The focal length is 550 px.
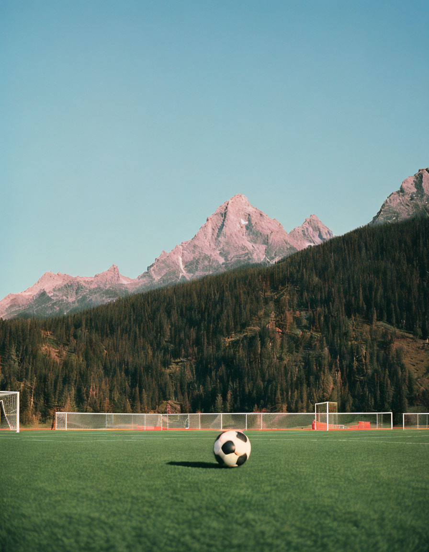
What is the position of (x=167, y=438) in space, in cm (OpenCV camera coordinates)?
(-220, 767, 2580)

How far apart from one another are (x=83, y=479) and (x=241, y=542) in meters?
5.22

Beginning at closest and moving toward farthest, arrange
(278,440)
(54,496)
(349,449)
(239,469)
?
1. (54,496)
2. (239,469)
3. (349,449)
4. (278,440)

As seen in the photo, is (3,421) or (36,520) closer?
(36,520)

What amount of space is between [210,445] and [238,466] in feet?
28.0

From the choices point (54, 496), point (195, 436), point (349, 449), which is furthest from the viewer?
point (195, 436)

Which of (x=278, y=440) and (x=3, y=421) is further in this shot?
(x=3, y=421)

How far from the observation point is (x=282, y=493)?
25.8ft

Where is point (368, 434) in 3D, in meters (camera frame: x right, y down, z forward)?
(8.57, 8.81, 30.36)

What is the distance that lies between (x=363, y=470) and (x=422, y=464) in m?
2.20

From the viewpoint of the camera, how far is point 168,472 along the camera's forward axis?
34.7 ft

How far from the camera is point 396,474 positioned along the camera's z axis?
404 inches

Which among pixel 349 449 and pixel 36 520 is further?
pixel 349 449

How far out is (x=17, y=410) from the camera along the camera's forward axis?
31375mm

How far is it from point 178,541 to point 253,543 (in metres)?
0.72

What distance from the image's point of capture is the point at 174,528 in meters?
5.71

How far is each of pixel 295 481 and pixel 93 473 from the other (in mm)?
3908

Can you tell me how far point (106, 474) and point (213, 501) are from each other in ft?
12.3

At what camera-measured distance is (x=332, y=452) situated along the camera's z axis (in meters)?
15.9

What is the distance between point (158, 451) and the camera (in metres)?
16.5

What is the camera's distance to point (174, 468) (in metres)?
11.3

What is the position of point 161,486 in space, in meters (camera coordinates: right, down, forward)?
(-0.84, 3.32, 8.64)

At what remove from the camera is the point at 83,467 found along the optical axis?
11.6 meters
